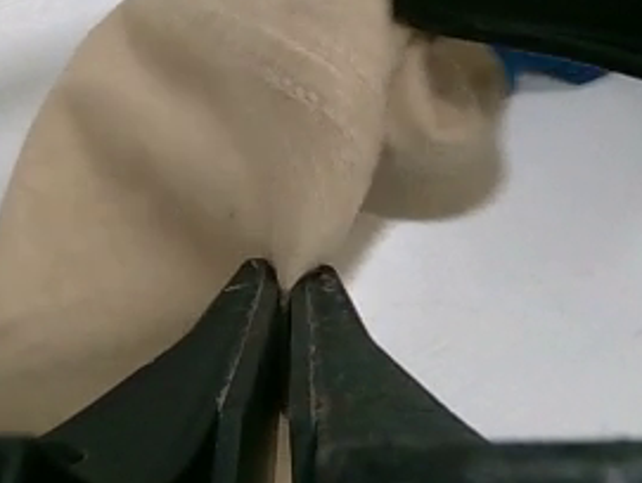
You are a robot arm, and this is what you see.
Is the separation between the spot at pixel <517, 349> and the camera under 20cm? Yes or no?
No.
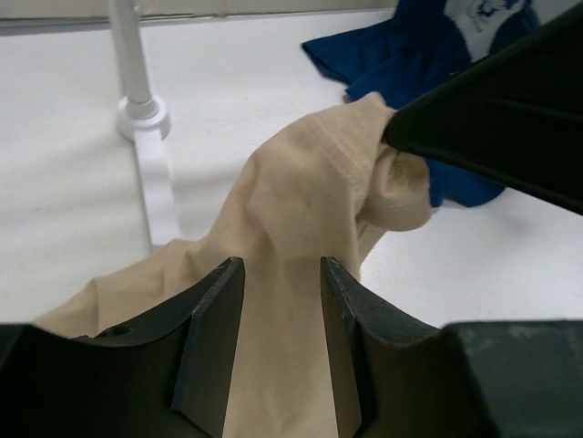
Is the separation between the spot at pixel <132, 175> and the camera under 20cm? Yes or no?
No.
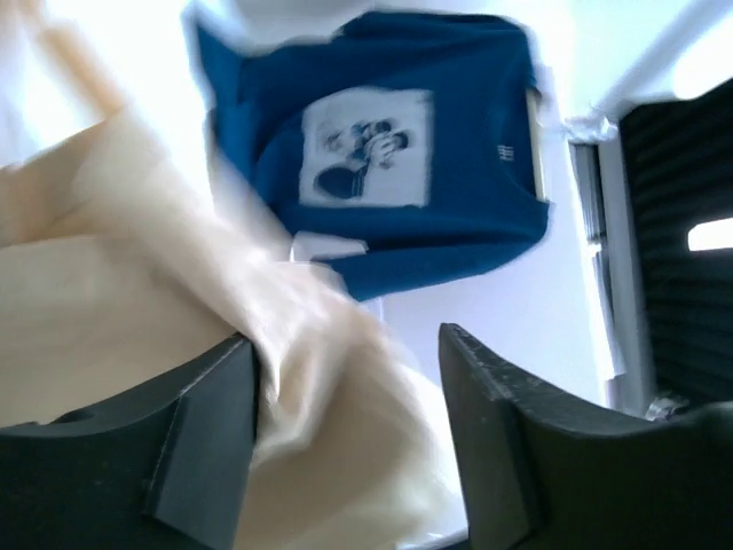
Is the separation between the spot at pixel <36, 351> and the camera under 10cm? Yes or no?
No.
